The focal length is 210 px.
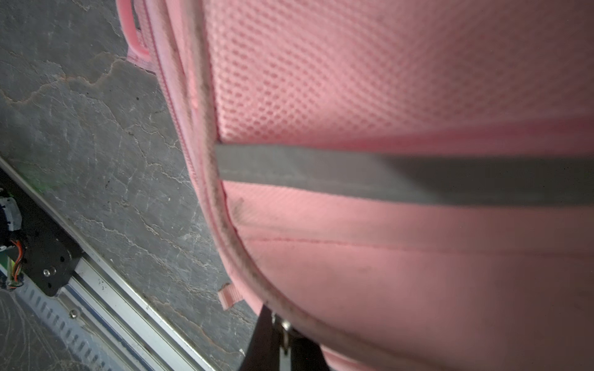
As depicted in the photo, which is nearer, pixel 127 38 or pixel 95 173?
pixel 127 38

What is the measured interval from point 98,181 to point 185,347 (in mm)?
188

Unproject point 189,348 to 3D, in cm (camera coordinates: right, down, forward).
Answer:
(-10.1, 16.2, 22.1)

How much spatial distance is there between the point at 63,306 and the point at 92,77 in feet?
0.826

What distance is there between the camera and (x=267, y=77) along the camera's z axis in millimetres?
55

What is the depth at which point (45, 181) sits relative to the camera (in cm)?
23.3

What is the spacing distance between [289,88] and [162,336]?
0.282m

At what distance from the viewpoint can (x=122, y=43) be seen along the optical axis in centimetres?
19.1

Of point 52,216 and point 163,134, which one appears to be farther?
point 52,216

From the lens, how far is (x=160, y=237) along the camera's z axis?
21.0 cm

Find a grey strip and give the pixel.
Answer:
[385,173]

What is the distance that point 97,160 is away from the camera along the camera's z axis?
8.44 inches

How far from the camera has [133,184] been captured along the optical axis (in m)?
0.209

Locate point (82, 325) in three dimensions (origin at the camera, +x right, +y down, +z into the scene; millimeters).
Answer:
(-240, 155, 247)

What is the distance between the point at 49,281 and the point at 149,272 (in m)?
0.132

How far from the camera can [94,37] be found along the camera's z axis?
19.6 centimetres

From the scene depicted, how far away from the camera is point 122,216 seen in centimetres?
21.7
